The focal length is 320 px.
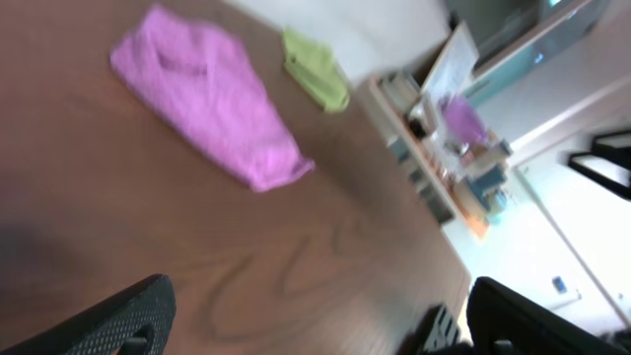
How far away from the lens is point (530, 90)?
312.1cm

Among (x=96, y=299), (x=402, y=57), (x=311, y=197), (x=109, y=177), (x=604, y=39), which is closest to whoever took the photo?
(x=96, y=299)

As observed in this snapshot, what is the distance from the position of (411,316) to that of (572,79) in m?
3.467

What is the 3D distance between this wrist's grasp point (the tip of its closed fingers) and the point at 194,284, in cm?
21.1

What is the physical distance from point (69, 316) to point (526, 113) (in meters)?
3.755

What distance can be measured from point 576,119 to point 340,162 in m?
3.336

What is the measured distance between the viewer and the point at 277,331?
0.307 m

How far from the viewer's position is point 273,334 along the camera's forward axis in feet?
0.994

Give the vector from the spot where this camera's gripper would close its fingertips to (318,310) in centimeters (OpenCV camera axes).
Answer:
(0.2, 11.8, 27.1)

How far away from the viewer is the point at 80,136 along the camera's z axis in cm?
26.2

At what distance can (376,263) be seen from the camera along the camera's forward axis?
0.527 m

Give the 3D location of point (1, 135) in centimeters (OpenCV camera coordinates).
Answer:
(-22.0, -2.9, 22.1)

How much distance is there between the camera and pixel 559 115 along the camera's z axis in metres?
2.989

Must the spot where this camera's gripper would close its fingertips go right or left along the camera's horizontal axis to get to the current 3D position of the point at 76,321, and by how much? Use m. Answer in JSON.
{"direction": "left", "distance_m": 0.048}

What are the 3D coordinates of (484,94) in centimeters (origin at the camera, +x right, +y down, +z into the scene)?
(167.1, -83.9, 318.9)

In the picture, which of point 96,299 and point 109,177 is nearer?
point 96,299

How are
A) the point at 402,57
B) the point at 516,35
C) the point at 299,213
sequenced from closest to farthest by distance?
1. the point at 299,213
2. the point at 402,57
3. the point at 516,35

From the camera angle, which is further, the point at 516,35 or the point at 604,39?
the point at 604,39

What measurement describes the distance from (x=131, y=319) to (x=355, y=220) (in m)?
0.490

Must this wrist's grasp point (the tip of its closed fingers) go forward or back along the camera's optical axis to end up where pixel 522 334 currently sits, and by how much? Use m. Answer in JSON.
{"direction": "back", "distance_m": 0.025}

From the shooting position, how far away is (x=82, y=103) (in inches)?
11.03

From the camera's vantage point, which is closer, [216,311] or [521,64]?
[216,311]

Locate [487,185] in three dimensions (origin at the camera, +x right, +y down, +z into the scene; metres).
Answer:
(0.875, 0.041, 1.643)

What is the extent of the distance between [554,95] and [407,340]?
346.3 cm

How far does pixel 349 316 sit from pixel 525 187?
342.3cm

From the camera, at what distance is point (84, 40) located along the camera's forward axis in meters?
0.318

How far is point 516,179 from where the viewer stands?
3.207 m
